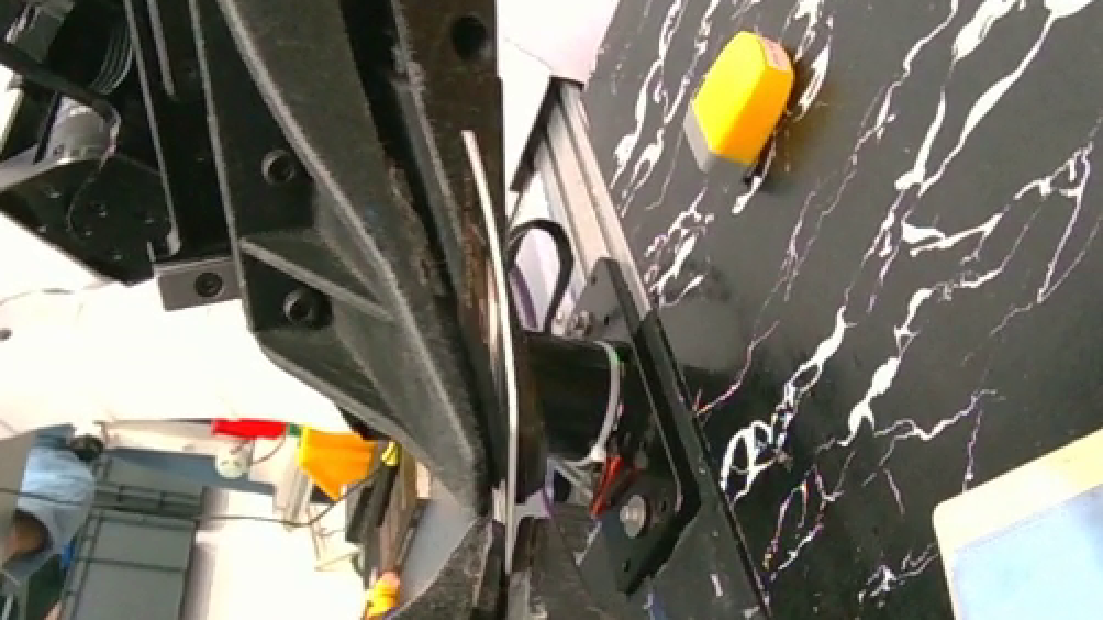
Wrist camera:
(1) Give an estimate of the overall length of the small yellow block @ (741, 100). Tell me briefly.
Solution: 0.061 meters or so.
